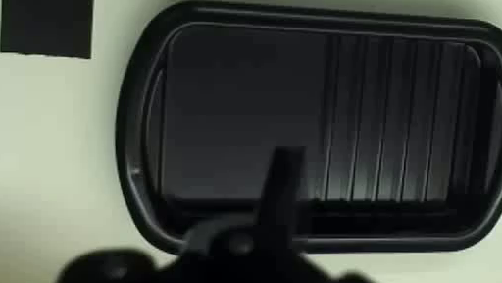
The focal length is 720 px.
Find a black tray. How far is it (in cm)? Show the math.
Pixel: (387, 91)
Endpoints: (321, 11), (321, 251)
Apparent size = 251 - 11 = 240 px
Physical size ≈ 15.4 cm
Depth = focal length · physical size / apparent size = 720 · 15.4 / 240 = 46.2 cm
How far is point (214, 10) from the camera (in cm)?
41.8
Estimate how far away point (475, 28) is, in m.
0.462
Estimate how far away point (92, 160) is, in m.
0.438
